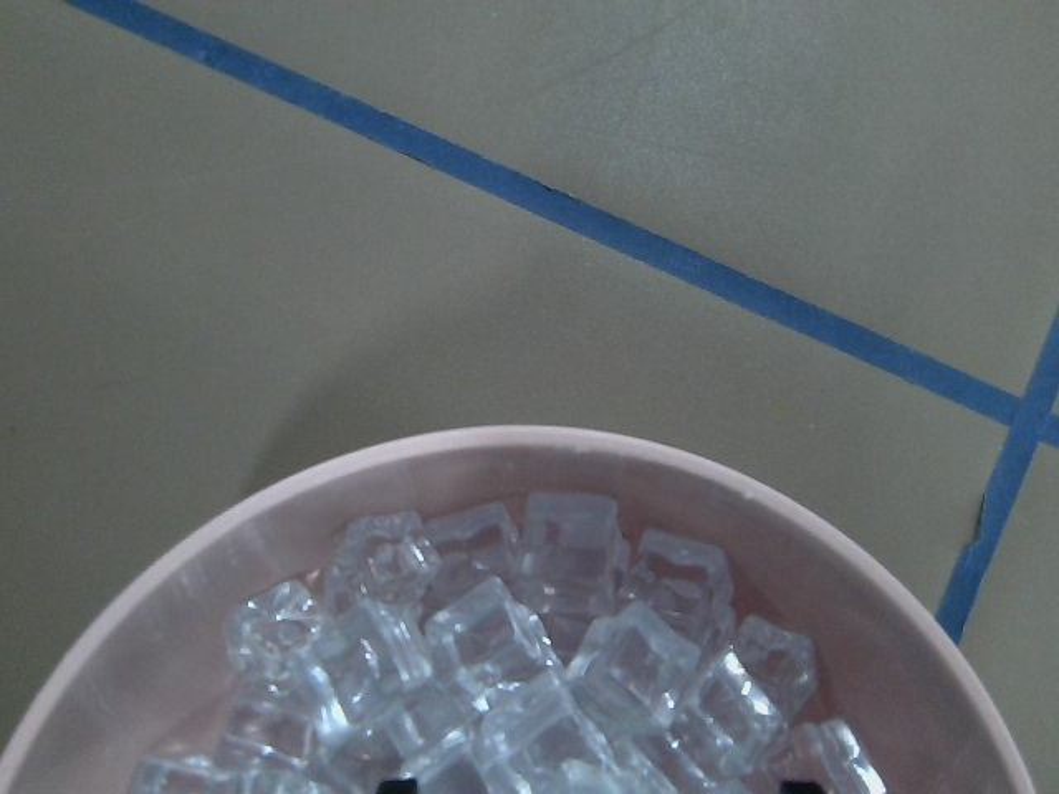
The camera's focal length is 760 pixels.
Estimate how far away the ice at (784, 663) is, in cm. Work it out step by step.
Real size ≈ 2.4 cm
Endpoints: (745, 619), (811, 693)
Size in the image = √((811 − 745)² + (693 − 619)²) = 99 px
Depth = focal length × real size ÷ size in the image = 760 × 2.4 ÷ 99 = 18.4 cm
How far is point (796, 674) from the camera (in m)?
0.188
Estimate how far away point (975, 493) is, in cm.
24.4
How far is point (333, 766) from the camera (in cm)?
17.6
